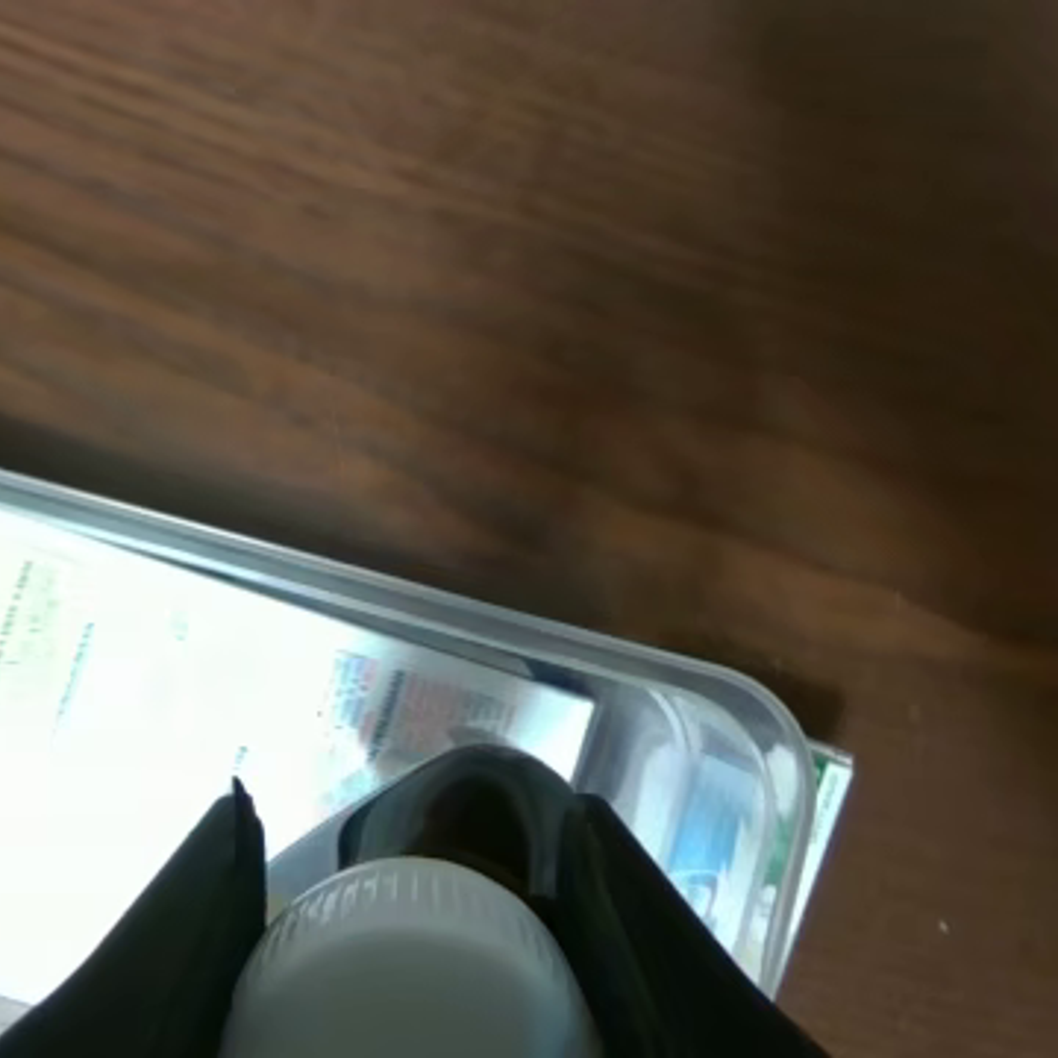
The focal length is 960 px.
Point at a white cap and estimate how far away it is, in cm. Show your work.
Pixel: (407, 968)
Endpoints: (254, 958), (559, 958)
Span in pixels = 559 - 254 = 305 px
Actual span ~ 2.4 cm
Depth = focal length * actual span / span in pixels = 960 * 2.4 / 305 = 7.6 cm
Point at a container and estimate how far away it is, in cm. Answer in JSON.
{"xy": [695, 753], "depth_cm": 21.6}
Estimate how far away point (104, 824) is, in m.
0.212
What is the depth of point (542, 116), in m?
0.238
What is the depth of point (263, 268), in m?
0.235
